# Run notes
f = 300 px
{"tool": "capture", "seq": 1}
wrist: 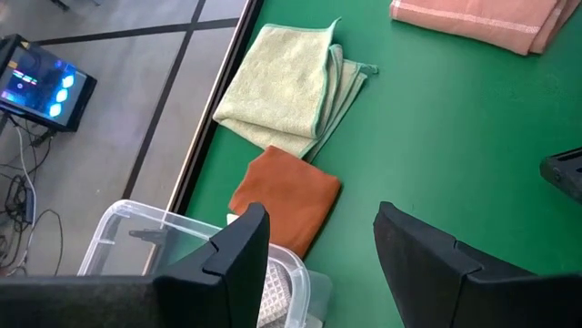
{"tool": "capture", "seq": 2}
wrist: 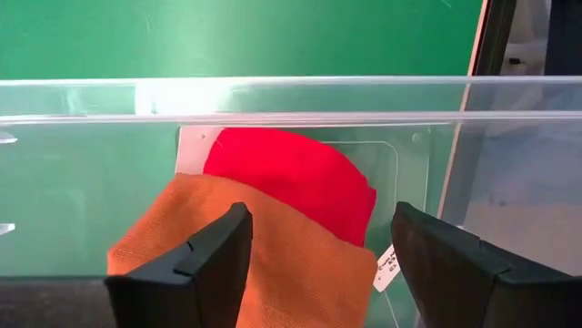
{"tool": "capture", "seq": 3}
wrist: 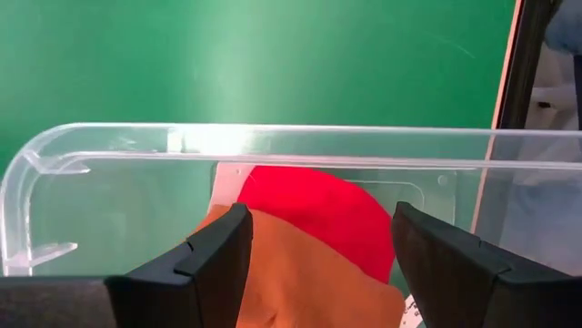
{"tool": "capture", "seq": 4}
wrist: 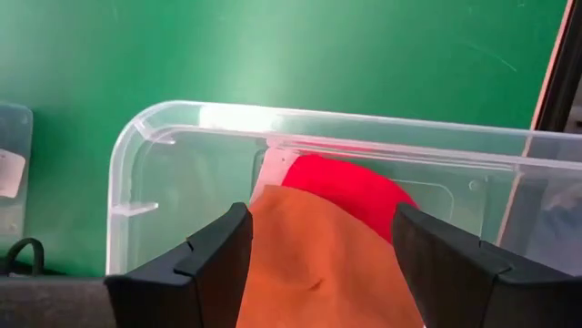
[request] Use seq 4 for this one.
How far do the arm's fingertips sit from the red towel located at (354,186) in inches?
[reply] Around 5.0 inches.
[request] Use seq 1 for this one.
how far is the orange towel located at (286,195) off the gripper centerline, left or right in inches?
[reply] Left by 0.8 inches.
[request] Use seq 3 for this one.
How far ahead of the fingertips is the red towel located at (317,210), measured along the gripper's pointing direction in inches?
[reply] Around 3.7 inches.
